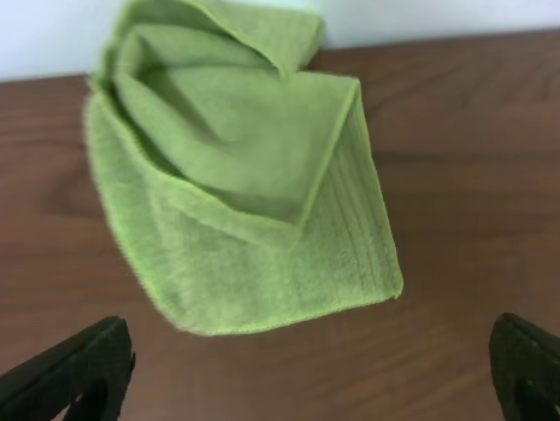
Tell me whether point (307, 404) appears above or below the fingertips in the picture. below
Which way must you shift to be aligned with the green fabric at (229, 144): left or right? left
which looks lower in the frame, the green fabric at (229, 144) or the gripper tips the gripper tips
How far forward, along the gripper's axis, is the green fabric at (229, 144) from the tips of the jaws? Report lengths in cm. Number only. 15.8
